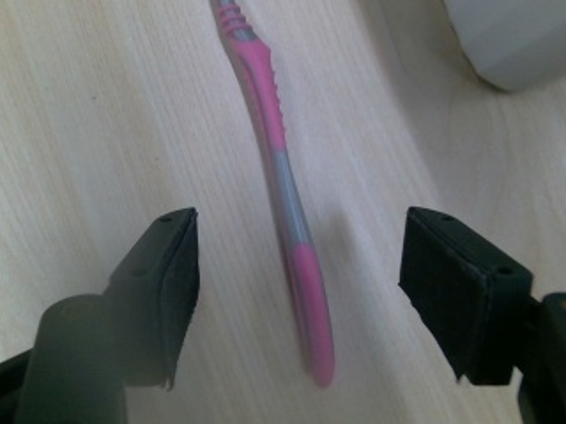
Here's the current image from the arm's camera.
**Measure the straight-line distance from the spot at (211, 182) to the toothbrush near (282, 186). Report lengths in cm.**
Straight line: 2.5 centimetres.

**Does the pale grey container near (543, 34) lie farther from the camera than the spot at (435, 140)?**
No

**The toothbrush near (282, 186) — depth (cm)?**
That's 13.5 centimetres.

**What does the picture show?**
A pink and grey toothbrush-like handle lies on a pale wood-grain surface between two dark gripper fingers, with part of a light grey object at the top right.

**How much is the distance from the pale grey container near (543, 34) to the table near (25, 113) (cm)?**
Somewhere around 16.3 centimetres.

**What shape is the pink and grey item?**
Long, thin and slightly curved

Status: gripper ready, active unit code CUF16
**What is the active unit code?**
The active unit code is CUF16.

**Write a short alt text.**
Dark gripper fingers on either side of a pink and grey handle on a pale wooden surface.

